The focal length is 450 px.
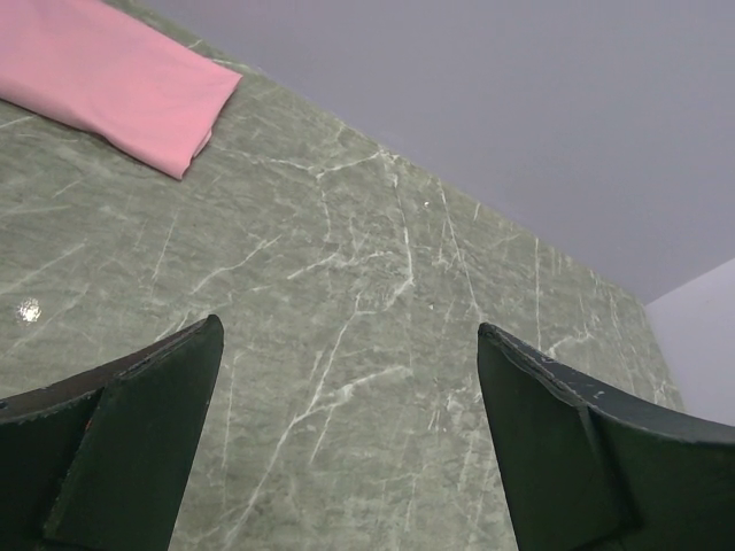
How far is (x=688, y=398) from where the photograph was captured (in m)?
0.849

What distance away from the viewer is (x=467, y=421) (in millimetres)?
499

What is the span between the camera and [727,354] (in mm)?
827

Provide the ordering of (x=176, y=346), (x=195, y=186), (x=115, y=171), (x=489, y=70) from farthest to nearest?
(x=489, y=70) → (x=195, y=186) → (x=115, y=171) → (x=176, y=346)

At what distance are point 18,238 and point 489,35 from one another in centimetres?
59.0

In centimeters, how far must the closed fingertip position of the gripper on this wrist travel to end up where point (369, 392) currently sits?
31.3

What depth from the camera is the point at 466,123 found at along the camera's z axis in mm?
703

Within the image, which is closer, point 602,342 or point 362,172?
point 362,172

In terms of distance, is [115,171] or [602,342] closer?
[115,171]

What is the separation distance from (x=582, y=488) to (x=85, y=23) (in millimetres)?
609

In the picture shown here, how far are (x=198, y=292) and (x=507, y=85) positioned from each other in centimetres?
52.8

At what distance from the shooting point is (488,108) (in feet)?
2.237

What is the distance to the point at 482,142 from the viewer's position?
72.5cm

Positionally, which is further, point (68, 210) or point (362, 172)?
point (362, 172)

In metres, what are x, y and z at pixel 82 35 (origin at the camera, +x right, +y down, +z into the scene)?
(-0.296, -0.255, 0.464)

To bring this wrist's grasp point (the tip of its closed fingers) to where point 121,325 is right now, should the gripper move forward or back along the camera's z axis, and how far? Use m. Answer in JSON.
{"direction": "forward", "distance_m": 0.202}

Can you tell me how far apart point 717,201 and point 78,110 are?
964 mm

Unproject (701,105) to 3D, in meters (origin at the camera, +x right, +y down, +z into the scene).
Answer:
(0.498, -0.258, 0.661)

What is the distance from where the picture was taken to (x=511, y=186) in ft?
2.577

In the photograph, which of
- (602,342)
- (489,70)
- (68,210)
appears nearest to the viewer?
(68,210)

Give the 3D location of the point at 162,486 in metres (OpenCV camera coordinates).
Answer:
(-0.049, 0.050, 0.107)

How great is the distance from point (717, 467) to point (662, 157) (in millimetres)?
843

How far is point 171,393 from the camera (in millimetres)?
111

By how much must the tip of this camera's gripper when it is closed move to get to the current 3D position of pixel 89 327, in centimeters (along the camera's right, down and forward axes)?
(-20.4, 2.0, 18.8)

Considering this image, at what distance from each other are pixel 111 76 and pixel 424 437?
487 millimetres

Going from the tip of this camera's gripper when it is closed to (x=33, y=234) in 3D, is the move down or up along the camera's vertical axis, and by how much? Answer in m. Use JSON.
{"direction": "up", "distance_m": 0.052}

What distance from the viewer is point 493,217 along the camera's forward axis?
0.802 metres
